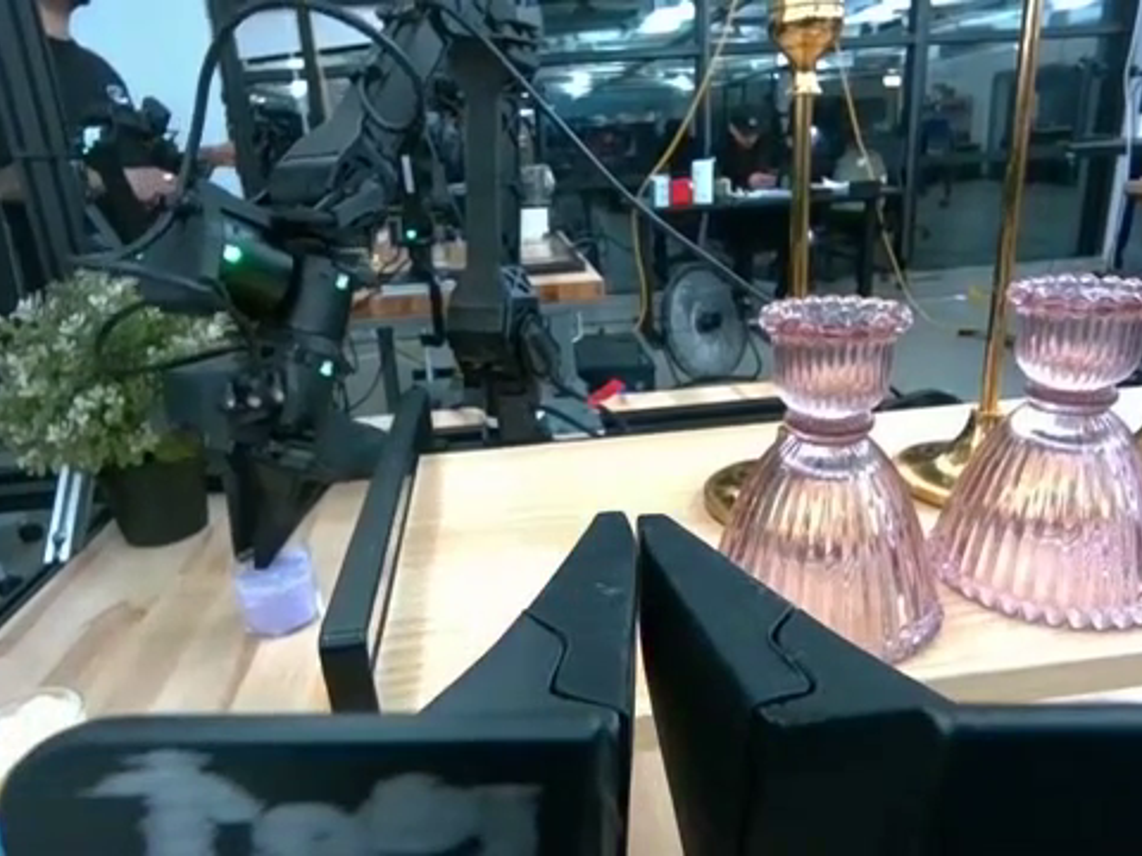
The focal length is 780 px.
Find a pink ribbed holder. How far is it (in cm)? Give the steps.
Pixel: (1050, 533)
Endpoints: (1055, 277), (1055, 624)
Size in the image = 624 - 277 = 347 px
Physical size ≈ 10.0 cm
Depth = focal length · physical size / size in the image = 780 · 10.0 / 347 = 22.5 cm
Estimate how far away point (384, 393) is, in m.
2.78
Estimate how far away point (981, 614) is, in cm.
22.3
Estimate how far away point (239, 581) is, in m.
0.49
